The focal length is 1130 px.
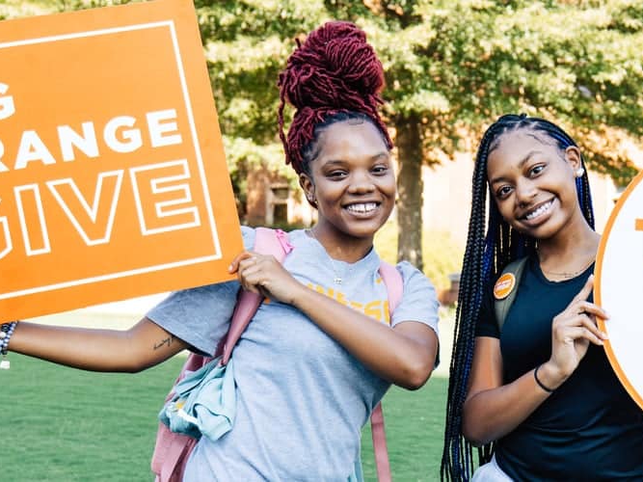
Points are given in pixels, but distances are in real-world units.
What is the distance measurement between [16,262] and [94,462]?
343 centimetres

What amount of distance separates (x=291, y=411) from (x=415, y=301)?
31cm

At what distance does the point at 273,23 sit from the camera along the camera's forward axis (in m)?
15.1

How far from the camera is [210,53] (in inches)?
586

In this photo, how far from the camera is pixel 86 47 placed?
7.01 feet

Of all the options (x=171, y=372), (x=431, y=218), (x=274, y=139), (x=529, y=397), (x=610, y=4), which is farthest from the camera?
(x=431, y=218)

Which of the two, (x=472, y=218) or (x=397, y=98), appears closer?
(x=472, y=218)

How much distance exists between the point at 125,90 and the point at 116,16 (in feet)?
0.43

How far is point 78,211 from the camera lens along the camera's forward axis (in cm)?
212

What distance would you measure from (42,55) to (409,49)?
493 inches

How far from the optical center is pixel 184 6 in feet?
6.97

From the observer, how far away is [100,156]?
213 centimetres

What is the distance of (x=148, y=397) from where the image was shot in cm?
750

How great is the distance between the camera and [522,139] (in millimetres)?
2038

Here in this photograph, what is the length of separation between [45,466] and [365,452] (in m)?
1.62

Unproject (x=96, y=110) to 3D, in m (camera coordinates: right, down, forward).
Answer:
(-0.40, -0.24, 2.14)

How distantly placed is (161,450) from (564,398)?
0.75 m

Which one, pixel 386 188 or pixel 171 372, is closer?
pixel 386 188

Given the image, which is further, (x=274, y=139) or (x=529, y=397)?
(x=274, y=139)

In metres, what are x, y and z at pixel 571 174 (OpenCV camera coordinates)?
(0.46, -0.12, 2.07)

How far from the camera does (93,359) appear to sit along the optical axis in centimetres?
210

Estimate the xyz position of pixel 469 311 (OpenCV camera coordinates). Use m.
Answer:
(0.29, 0.14, 2.19)

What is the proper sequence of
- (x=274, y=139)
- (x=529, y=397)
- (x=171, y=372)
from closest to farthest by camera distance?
1. (x=529, y=397)
2. (x=171, y=372)
3. (x=274, y=139)
